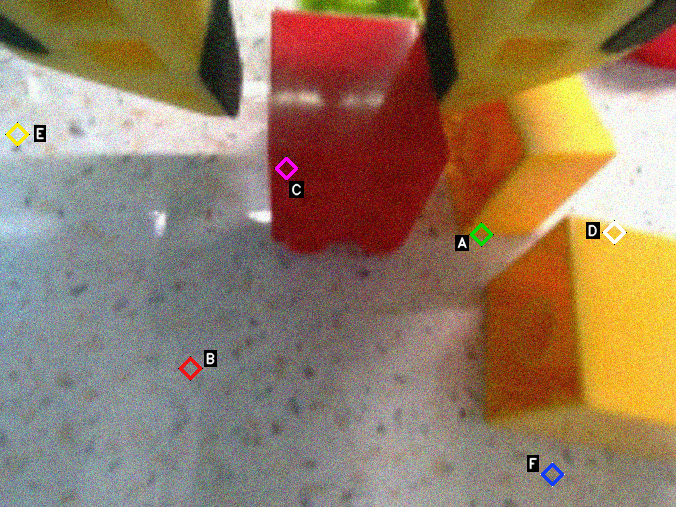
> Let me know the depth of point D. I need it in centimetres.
6.8
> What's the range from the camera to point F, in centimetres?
7.9
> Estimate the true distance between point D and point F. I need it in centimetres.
4.8
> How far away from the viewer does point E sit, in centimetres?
10.0
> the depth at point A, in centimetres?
10.2
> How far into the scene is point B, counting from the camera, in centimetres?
8.0
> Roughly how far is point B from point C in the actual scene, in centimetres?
4.3
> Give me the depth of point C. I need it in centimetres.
7.5
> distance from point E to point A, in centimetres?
11.6
